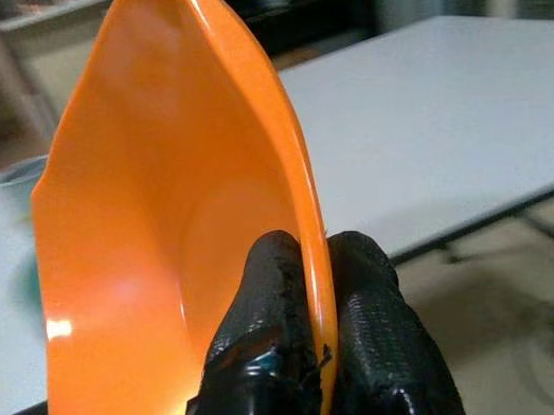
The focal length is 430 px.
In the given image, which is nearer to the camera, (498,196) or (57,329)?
(57,329)

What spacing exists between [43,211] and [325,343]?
17.4 cm

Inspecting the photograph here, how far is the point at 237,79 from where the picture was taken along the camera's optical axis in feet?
0.26

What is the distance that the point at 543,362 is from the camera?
884 millimetres

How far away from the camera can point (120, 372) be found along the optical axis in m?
0.19

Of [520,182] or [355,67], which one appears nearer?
[520,182]

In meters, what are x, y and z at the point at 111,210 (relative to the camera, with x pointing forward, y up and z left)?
(0.197, -0.001, 0.076)

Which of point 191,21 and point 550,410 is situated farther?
point 550,410

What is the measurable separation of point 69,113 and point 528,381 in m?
0.99

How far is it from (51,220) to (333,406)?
0.18 meters

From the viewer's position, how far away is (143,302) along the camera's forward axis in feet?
0.65

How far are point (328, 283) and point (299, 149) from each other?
0.02 meters

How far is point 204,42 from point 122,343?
0.504ft

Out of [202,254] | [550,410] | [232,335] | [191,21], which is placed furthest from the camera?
[550,410]

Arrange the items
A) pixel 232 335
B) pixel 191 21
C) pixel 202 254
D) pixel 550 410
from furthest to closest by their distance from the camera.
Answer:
1. pixel 550 410
2. pixel 202 254
3. pixel 191 21
4. pixel 232 335

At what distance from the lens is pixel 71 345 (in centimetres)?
19.5

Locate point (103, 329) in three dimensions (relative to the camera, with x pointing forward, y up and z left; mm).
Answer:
(197, -56, 80)

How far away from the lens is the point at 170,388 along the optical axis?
18.3cm

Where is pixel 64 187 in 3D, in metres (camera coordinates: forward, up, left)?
(0.192, 0.009, 0.095)

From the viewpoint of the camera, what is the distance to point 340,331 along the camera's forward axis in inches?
2.56

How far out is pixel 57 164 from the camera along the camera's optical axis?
187 mm

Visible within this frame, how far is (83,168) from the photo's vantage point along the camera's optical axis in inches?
7.43
